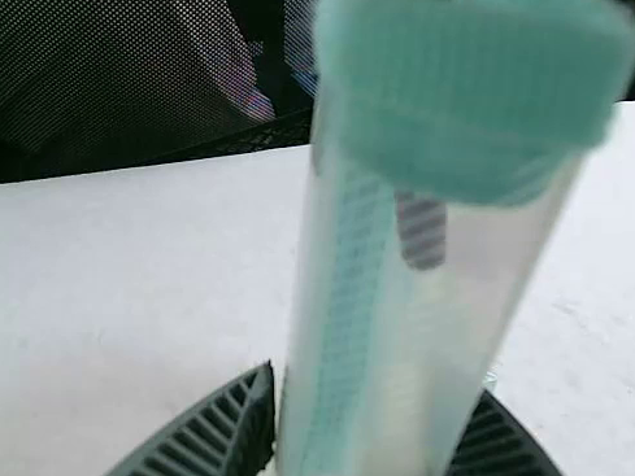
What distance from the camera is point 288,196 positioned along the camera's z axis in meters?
0.417

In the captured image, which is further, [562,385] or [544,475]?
[562,385]

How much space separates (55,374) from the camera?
0.955 ft

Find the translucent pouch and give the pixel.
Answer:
[414,302]

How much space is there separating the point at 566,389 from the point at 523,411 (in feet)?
0.089

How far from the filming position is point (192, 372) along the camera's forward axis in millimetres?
287

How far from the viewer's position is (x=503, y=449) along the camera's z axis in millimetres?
96

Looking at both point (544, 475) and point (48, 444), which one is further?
point (48, 444)

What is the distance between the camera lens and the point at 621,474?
24.1 centimetres

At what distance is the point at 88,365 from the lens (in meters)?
0.295

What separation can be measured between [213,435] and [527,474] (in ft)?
0.171

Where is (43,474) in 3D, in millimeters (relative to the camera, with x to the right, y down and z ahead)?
(-117, 101, 245)

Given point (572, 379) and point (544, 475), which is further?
point (572, 379)

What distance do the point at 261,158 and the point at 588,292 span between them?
0.253m

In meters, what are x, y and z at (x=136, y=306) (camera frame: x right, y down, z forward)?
(-0.102, 0.039, 0.330)

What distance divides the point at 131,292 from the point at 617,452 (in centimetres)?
26.1

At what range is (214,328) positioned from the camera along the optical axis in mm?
313

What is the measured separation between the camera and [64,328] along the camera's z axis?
0.317 m

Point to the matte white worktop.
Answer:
[52,288]
